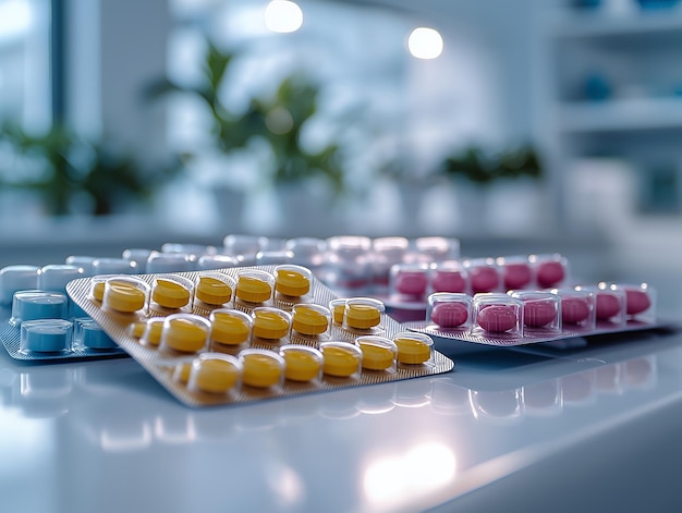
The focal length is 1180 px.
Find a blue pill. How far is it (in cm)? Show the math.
Position in the image: (38, 306)
Endpoints: (12, 308), (68, 304)
Span in pixels = √((68 - 12)² + (308 - 304)²) = 56 px
Real span ≈ 1.4 cm
Distance = focal length × real span / span in pixels = 1180 × 1.4 / 56 = 29.5 cm
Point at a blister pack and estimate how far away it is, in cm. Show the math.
Position in the image: (253, 333)
Endpoints: (70, 294), (452, 363)
Span in pixels = √((452 - 70)² + (363 - 294)²) = 388 px
Real span ≈ 9.0 cm
Distance = focal length × real span / span in pixels = 1180 × 9.0 / 388 = 27.4 cm
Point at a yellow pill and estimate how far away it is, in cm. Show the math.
Position in the image: (215, 375)
Endpoints: (190, 376), (241, 373)
Span in pixels = √((241 - 190)² + (376 - 373)²) = 51 px
Real span ≈ 1.1 cm
Distance = focal length × real span / span in pixels = 1180 × 1.1 / 51 = 25.5 cm
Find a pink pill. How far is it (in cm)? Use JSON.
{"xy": [497, 318], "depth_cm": 29.7}
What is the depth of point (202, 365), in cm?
25.0
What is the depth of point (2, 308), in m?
0.33
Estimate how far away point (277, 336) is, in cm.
27.6
